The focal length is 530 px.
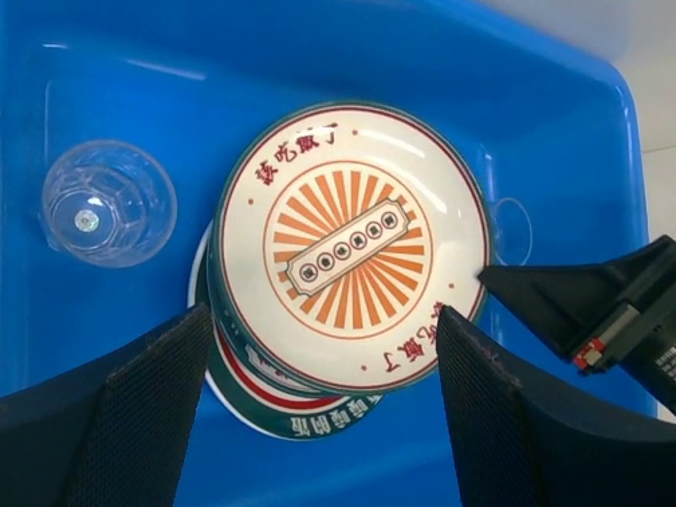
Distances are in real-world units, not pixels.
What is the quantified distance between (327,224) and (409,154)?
0.08 metres

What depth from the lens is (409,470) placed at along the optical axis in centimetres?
45.6

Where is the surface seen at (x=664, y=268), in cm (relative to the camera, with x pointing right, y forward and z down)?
(19.6, 31.2, 0.9)

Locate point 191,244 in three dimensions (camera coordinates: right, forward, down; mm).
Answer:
(-99, 356, -6)

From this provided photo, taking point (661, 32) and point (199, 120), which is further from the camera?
point (661, 32)

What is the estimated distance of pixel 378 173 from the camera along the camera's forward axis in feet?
1.24

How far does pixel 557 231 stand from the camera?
515mm

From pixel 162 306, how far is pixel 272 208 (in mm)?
95

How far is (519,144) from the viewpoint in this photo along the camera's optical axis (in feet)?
1.76

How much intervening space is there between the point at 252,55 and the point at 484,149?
0.29 meters

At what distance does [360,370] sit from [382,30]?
223 mm

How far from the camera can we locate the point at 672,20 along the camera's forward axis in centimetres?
39.5

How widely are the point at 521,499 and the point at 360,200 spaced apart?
1.008ft

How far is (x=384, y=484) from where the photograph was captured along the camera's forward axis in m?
0.43

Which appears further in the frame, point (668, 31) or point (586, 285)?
point (668, 31)

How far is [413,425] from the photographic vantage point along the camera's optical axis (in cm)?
47.1

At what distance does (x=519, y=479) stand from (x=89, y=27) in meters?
0.33

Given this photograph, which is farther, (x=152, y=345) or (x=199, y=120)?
(x=199, y=120)

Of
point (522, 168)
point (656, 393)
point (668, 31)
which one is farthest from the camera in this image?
point (522, 168)

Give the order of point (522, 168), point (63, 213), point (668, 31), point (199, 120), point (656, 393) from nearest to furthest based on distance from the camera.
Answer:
point (63, 213)
point (656, 393)
point (199, 120)
point (668, 31)
point (522, 168)

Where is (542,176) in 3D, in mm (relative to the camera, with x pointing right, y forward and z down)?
(205, 525, -77)

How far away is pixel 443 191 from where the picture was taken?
1.268ft

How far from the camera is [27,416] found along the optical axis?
71 millimetres
